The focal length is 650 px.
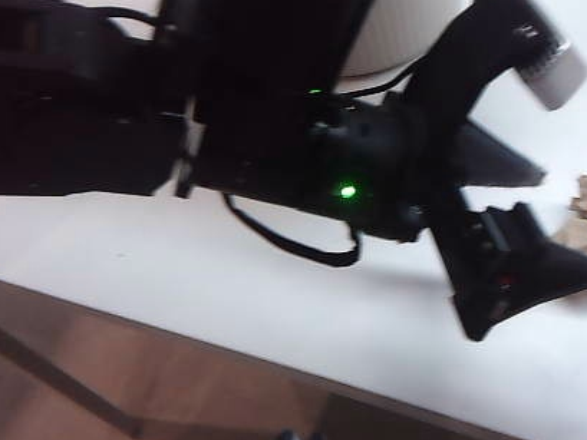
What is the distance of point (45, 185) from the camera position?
9.78 inches

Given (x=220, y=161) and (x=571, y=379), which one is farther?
(x=571, y=379)

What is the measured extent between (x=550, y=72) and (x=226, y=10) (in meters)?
0.12

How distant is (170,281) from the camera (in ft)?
1.61

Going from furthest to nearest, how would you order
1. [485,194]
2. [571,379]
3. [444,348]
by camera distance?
[485,194] > [444,348] > [571,379]

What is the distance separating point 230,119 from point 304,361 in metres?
0.22

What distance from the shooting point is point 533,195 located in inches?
17.28

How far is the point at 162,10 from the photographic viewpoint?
0.23 meters

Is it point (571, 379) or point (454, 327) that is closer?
point (571, 379)

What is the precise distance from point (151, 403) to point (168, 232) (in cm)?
90.6

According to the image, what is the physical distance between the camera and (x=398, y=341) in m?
0.41

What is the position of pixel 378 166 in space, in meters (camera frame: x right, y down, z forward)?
(0.036, -0.023, 0.279)

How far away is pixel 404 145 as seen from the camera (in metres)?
0.28

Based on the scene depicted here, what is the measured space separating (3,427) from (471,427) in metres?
1.28

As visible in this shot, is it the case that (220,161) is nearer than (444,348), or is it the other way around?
(220,161)

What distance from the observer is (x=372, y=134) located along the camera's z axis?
0.28 m

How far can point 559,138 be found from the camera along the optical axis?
0.46 metres

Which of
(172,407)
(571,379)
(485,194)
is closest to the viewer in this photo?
(571,379)

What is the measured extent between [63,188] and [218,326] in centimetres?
22.6

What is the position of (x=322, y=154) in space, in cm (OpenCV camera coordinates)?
(1.2, -2.8, 27.5)

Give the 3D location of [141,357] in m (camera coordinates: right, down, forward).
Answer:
(-0.311, 0.283, 1.405)

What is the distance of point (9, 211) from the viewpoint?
1.921ft

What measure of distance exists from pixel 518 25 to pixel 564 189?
0.22m
